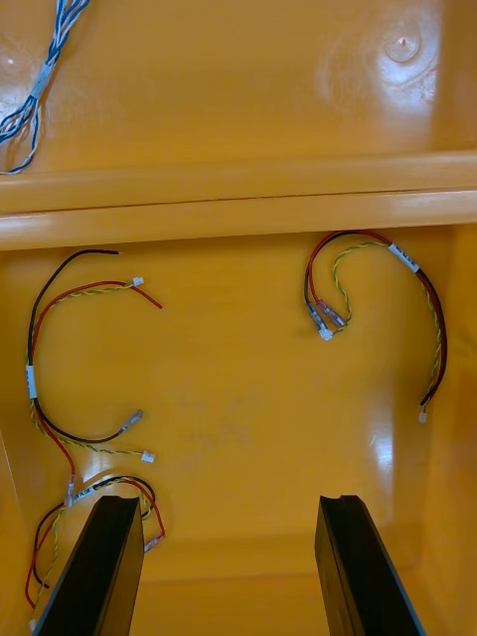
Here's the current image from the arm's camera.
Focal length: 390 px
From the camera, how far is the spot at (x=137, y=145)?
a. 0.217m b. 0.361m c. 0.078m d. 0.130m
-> a
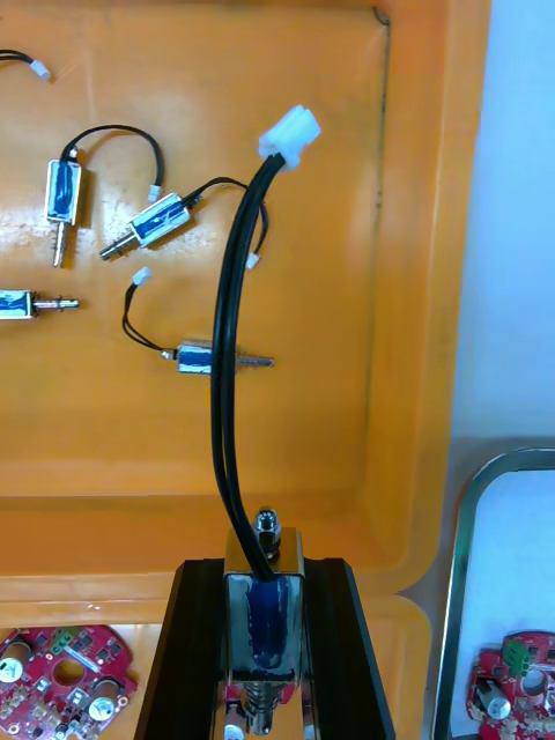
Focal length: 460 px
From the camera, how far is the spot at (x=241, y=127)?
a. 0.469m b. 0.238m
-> b
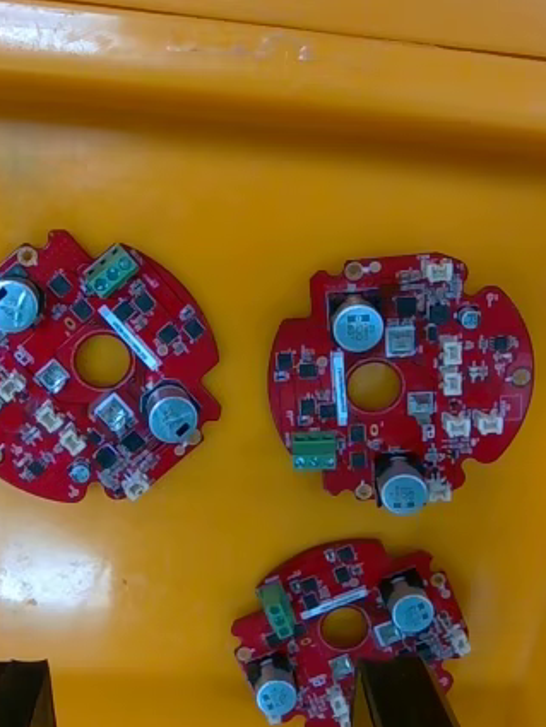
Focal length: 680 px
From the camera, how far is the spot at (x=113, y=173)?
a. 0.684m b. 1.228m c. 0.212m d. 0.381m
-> c
